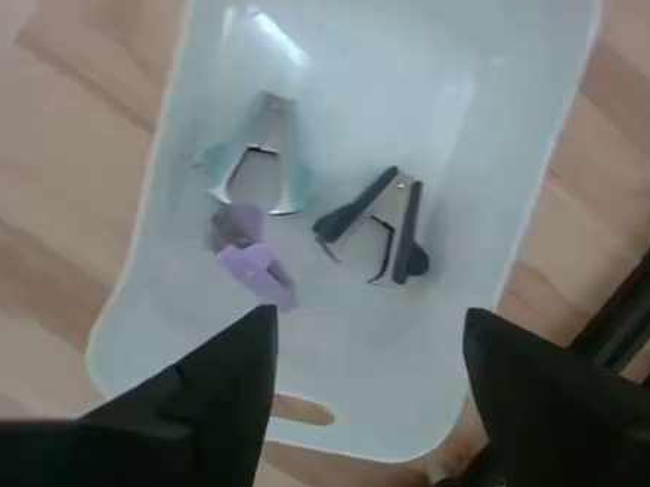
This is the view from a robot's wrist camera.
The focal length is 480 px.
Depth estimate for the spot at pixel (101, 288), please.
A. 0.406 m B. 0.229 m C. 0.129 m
B
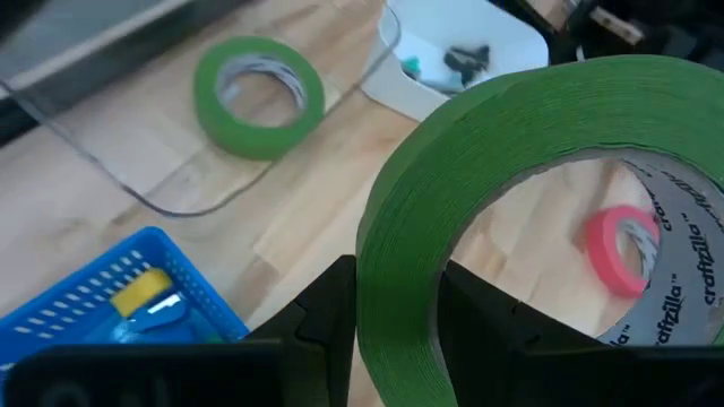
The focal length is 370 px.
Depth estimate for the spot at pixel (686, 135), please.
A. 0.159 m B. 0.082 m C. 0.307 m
B
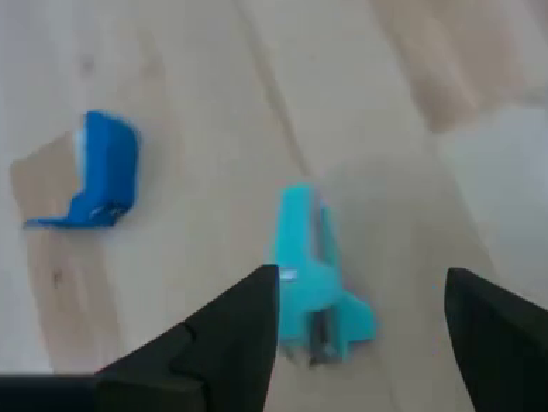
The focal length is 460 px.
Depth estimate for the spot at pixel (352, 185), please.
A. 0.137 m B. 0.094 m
A
